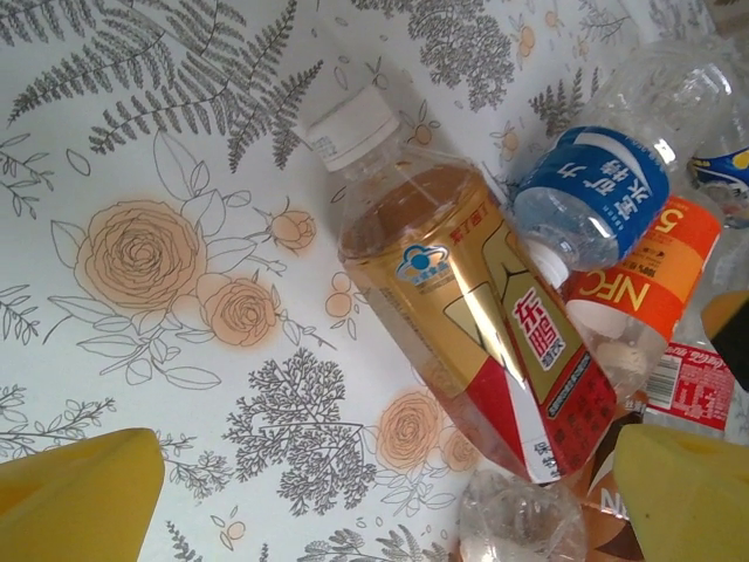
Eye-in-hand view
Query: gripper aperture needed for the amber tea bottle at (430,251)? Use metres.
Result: about 0.061 metres
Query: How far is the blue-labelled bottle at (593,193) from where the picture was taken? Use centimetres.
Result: about 21.1 centimetres
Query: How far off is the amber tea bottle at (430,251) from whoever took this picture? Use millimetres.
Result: about 152 millimetres
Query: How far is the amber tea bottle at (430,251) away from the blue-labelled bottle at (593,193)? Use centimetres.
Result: about 10.6 centimetres
